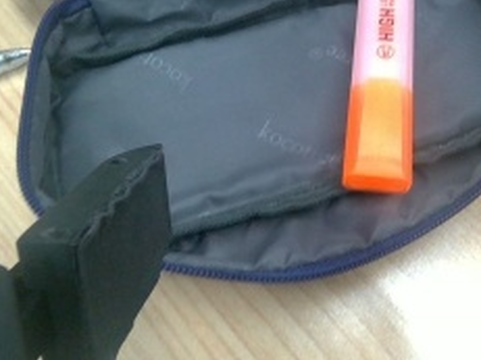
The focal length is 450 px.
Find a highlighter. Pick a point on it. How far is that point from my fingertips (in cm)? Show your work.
Where the fingertips would meet: at (341, 169), depth ≈ 11.2 cm
Highlighter: at (382, 75), depth ≈ 17.6 cm
Forward = object depth − fingertip depth = 17.6 − 11.2 = 6.4 cm
Right of the fingertips ≈ 2.1 cm
Down from the fingertips ≈ -3.3 cm
Total distance = √(forward² + right² + down²) = √(6.4² + 2.1² + (-3.3)²) = 7.5 cm
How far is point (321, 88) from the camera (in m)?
0.20
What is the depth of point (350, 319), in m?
0.16
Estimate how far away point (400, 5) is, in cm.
19.6
